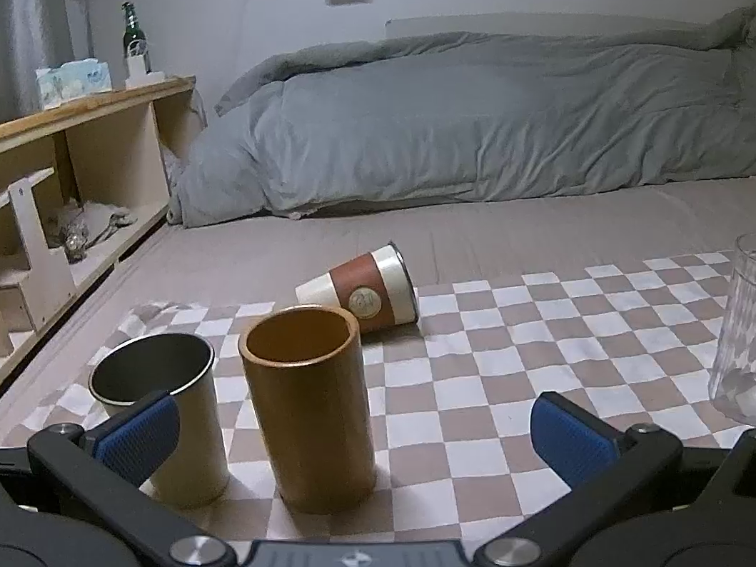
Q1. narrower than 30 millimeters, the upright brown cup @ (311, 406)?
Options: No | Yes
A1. No

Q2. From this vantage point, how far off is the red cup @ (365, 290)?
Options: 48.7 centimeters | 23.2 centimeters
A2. 48.7 centimeters

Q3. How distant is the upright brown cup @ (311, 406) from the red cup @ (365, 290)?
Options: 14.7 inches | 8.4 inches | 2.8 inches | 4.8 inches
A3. 8.4 inches

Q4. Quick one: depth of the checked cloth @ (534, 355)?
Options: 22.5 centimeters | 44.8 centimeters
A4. 44.8 centimeters

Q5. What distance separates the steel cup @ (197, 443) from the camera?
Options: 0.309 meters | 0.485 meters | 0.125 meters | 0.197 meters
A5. 0.309 meters

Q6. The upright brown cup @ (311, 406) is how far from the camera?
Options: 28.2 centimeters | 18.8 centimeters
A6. 28.2 centimeters

